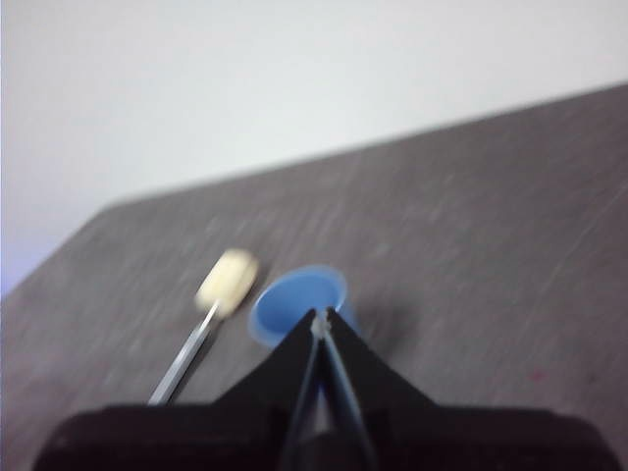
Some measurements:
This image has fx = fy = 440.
**In which lateral direction, left or right, does the cup near [296, 303] sit relative to the gripper?
[A] right [B] left**
B

**Which side of the fingers is the brush near [212, 312] on, and how far over?
[A] 13.4 cm to the left [B] 13.4 cm to the right**
A

**Question for the scene: gripper goes 71 cm ahead in its facing direction — is the brush near [212, 312] still beyond it?
[A] Yes [B] No**
B

**how far do I still have to push forward to be even with the cup near [296, 303]
[A] 11.5 cm [B] 5.5 cm [C] 24.1 cm [D] 50.4 cm**
C

